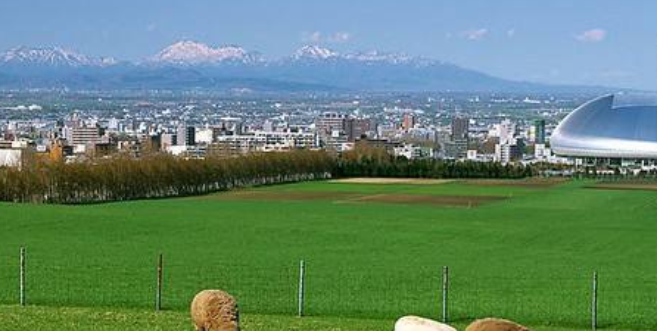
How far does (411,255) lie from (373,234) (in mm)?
12534

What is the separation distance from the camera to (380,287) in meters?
42.7

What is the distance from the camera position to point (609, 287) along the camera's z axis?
43784mm

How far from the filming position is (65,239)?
61.9m

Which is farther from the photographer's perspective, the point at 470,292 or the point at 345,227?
the point at 345,227

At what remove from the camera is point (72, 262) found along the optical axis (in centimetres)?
4906

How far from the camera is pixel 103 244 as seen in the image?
5870cm

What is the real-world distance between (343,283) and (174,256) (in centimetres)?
1056

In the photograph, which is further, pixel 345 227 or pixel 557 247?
pixel 345 227

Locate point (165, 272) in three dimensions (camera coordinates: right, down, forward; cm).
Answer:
(-475, 314, 4585)

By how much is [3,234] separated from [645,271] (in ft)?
89.8

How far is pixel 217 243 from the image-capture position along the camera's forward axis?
200 ft

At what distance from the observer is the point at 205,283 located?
138ft

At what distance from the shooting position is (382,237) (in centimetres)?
6717

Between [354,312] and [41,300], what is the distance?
733 centimetres

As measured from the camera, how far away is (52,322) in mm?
29949

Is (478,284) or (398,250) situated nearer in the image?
(478,284)

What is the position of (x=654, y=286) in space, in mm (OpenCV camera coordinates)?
(9318, 3450, 44572)

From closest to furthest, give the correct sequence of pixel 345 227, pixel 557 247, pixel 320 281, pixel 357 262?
pixel 320 281 < pixel 357 262 < pixel 557 247 < pixel 345 227

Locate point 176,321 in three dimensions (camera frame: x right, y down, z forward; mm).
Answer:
(-3003, 3075, 30958)

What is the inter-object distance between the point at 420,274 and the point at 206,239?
1818cm

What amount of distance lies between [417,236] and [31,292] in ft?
105

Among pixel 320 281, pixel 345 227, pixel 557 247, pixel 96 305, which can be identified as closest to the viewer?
pixel 96 305
